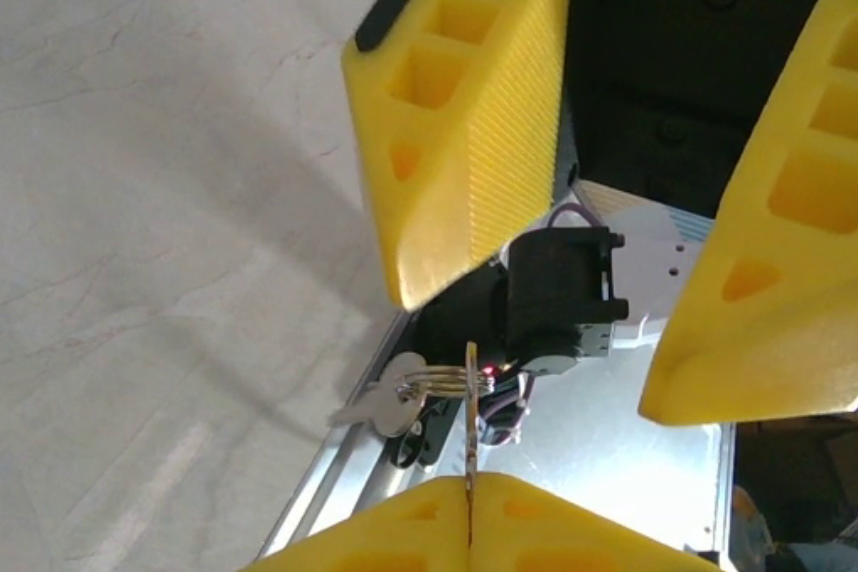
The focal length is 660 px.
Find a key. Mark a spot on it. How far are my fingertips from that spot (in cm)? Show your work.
Where the fingertips would meet: at (469, 512), depth ≈ 9.3 cm
Key: at (390, 404), depth ≈ 42.3 cm
Forward = object depth - fingertip depth = 42.3 - 9.3 = 33.0 cm
Right of the fingertips ≈ -4.8 cm
Down from the fingertips ≈ 5.5 cm
Total distance = sqrt(forward^2 + right^2 + down^2) = sqrt(33.0^2 + (-4.8)^2 + 5.5^2) = 33.8 cm
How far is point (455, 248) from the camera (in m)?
0.102
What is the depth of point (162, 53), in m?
0.382
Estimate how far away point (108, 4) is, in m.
0.363
